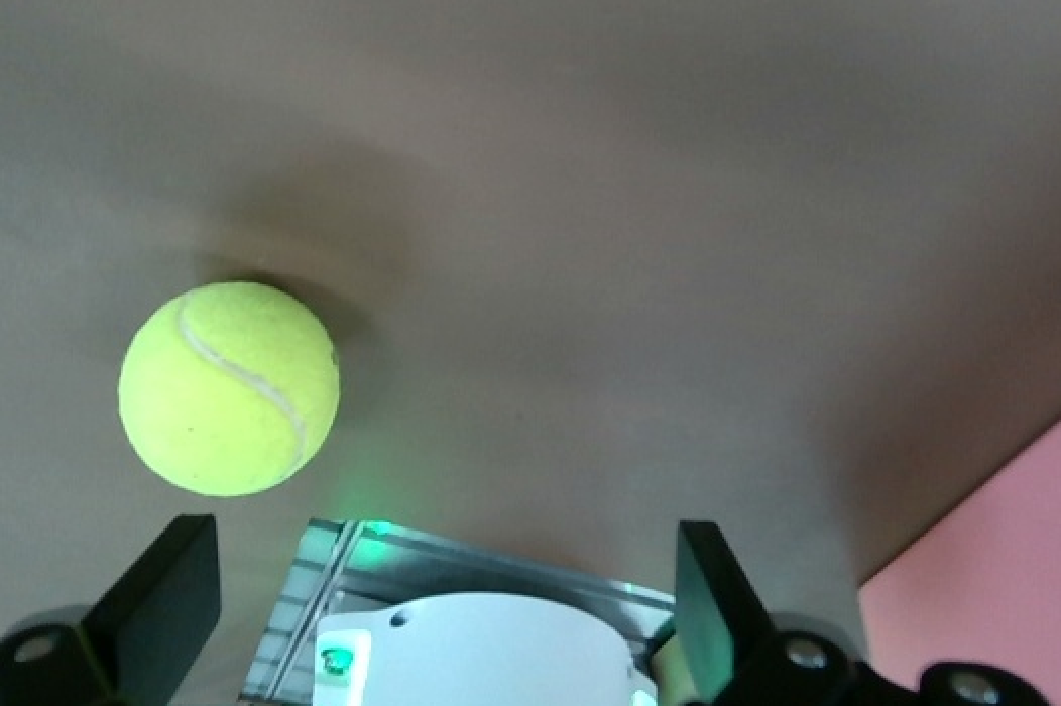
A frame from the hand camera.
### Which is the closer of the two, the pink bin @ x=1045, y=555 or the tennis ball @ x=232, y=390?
The tennis ball

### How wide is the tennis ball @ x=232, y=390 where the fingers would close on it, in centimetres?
Around 6.6 centimetres

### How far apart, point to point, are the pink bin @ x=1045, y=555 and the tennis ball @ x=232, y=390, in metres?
Around 0.284 metres

